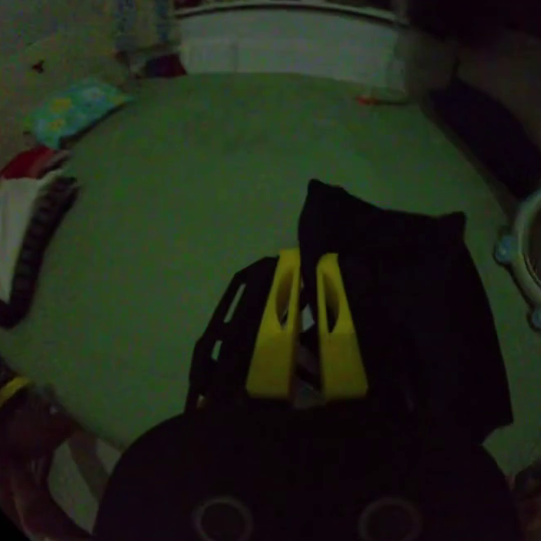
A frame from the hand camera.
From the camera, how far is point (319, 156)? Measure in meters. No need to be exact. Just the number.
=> 0.63
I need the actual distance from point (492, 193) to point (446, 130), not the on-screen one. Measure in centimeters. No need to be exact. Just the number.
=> 51
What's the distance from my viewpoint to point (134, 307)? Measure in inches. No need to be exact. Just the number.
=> 17
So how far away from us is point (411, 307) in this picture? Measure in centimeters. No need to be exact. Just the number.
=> 33
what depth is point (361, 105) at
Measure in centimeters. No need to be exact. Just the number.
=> 89
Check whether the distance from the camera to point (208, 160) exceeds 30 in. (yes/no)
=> No
